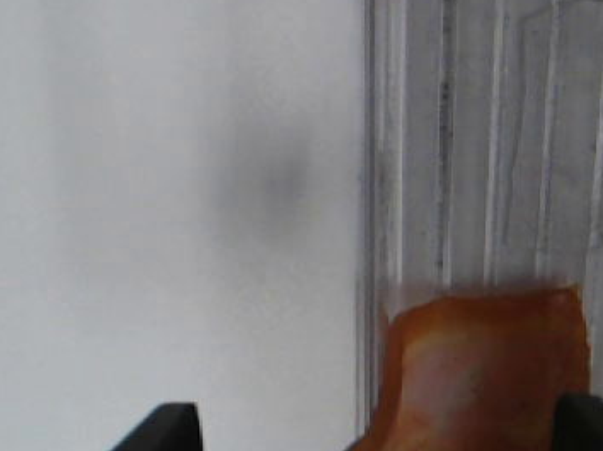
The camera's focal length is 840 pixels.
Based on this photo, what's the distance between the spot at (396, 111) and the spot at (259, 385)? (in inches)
Roughly 2.7in.
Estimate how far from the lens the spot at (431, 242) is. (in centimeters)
It's roughly 17.8cm from the lens.
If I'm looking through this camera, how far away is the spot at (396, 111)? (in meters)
It's about 0.172m away.
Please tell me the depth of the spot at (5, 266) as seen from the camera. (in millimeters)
187mm.
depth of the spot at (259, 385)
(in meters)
Estimated at 0.191m.
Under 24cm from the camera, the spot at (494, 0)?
Yes
